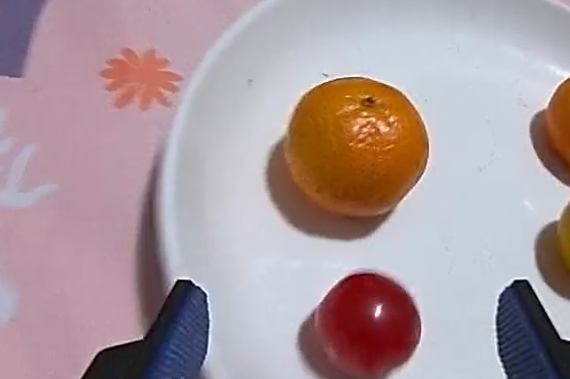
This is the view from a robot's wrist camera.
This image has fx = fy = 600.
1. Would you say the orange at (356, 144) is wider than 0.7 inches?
yes
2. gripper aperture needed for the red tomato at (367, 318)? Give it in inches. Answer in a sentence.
My estimate is 1.1 inches.
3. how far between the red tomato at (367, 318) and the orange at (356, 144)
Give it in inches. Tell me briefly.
~2.1 inches
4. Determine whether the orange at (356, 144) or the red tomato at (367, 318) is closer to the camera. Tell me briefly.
The red tomato, it seems.
